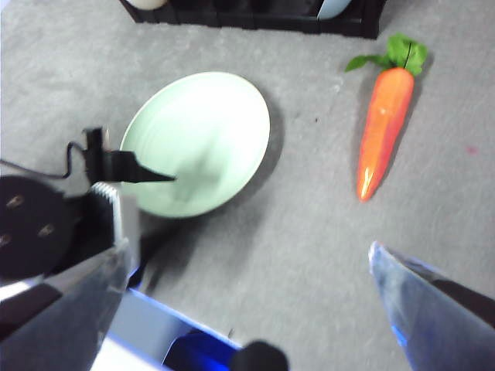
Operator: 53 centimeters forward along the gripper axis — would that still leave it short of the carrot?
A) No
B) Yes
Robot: A) No
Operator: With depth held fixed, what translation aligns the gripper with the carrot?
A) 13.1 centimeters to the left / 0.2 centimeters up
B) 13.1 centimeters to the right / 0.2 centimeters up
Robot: B) 13.1 centimeters to the right / 0.2 centimeters up
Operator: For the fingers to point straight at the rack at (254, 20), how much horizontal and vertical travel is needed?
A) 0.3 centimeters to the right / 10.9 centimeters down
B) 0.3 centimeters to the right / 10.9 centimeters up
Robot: B) 0.3 centimeters to the right / 10.9 centimeters up
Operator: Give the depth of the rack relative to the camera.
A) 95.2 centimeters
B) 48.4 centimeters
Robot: B) 48.4 centimeters
